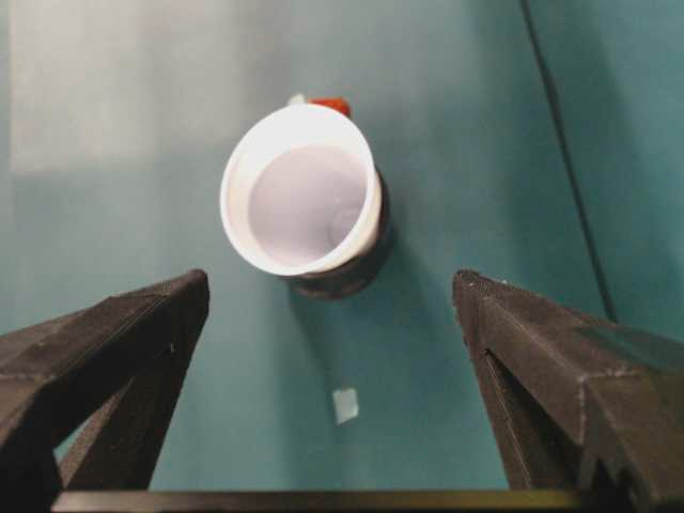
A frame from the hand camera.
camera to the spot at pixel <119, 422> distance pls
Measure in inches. 3.8
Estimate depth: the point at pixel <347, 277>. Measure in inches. 13.8
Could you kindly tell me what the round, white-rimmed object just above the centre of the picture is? A cup
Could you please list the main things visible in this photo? Cup, gripper fingers, teal surface, small pale square, dark line
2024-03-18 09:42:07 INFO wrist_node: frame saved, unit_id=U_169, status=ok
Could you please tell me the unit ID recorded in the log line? U_169
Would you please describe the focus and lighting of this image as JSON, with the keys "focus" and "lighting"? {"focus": "slightly soft", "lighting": "uneven, with a brighter patch at the upper left"}
